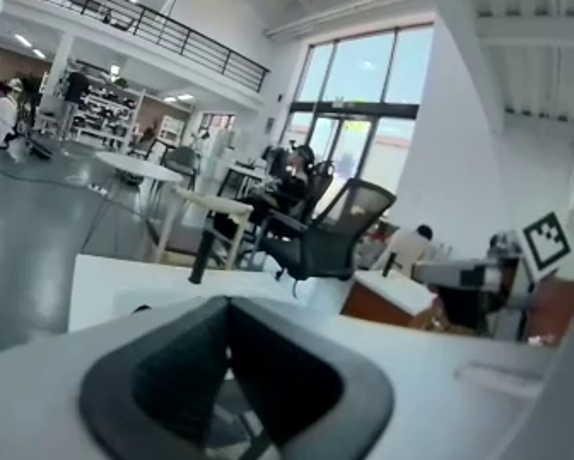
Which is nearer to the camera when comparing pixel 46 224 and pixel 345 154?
pixel 46 224

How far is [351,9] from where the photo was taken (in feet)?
13.764

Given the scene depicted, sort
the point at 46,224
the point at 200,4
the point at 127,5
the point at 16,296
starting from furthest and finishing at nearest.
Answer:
1. the point at 200,4
2. the point at 127,5
3. the point at 46,224
4. the point at 16,296

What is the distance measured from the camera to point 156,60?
169.97 inches

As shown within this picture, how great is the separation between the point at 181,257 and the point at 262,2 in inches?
289.13

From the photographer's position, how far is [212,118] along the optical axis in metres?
6.539

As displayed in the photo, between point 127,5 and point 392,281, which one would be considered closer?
point 392,281

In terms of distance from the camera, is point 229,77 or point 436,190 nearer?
point 436,190

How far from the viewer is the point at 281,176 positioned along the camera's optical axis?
2.292m

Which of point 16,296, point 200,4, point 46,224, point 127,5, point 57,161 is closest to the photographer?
point 16,296

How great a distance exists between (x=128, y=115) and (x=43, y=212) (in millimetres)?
4262

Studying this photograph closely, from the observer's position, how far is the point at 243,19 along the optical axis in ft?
17.419

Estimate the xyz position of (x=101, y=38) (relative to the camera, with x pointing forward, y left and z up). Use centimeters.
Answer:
(340.4, 365.3, 383.5)

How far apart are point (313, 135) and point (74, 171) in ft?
15.799

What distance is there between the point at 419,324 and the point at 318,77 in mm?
5736

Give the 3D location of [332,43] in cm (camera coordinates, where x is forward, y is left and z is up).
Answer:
(532.3, -131.3, 436.2)

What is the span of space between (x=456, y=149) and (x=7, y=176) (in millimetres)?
5417

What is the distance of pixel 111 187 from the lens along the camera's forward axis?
2.564 metres

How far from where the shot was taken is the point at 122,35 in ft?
11.767

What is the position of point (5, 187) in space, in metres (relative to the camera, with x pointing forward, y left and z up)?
(1.352, 2.309, 0.226)

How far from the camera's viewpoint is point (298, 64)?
18.440 feet

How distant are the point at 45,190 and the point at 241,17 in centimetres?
644.5

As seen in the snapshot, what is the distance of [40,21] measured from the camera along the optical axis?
2.442 metres
